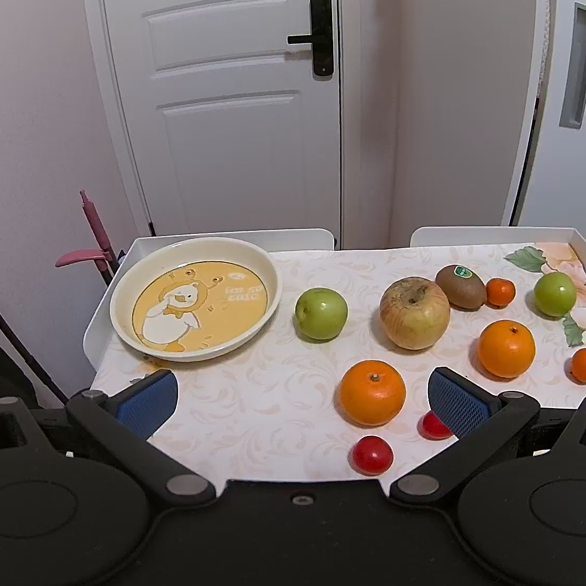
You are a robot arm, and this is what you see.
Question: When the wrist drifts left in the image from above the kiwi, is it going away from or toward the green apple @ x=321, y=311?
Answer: toward

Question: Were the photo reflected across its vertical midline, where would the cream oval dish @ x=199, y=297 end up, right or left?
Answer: right

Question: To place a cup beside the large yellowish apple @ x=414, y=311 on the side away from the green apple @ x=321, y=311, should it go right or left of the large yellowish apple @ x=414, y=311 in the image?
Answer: right

